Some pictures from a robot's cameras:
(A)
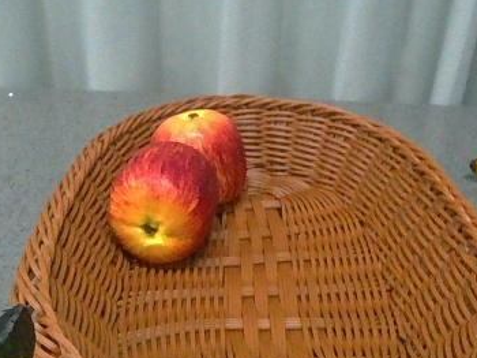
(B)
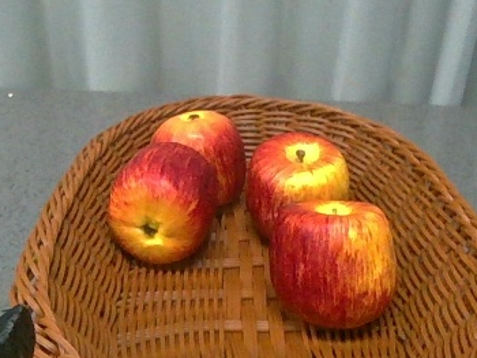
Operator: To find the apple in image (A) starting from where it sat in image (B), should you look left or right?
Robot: Left
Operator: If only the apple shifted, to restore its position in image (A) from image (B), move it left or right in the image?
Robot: Left
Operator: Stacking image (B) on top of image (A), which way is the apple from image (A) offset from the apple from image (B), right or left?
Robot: Left
